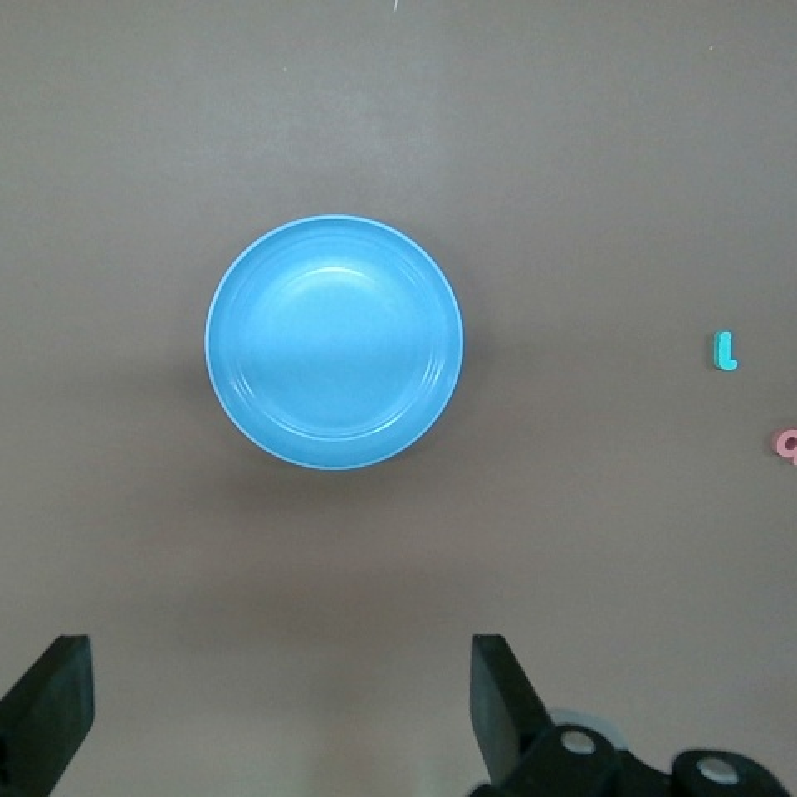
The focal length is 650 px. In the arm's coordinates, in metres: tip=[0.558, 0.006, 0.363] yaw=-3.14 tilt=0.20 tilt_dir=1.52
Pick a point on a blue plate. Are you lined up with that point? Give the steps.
Blue plate: at (332, 342)
Spot straight below the gripper: (314, 355)
Offset right in the image ≈ 0.014 m
Offset up in the image ≈ 0.010 m
Image right, in the arm's axes = (cos(yaw), sin(yaw)) = (cos(-3.14), sin(-3.14)) = (-1.000, -0.002)
Image up, in the arm's axes = (-sin(yaw), cos(yaw)) = (0.002, -1.000)
Move = offset right · image right + offset up · image up = 0.014 · (-1.000, -0.002) + 0.010 · (0.002, -1.000) = (-0.014, -0.010) m
New position = tip + move = (0.558, 0.006) + (-0.014, -0.010) = (0.544, -0.004) m
Length of the move = √((-0.014)² + (-0.010)²) = 0.017 m
Lined up (within 0.02 m)? 0.017 < 0.02, so yes
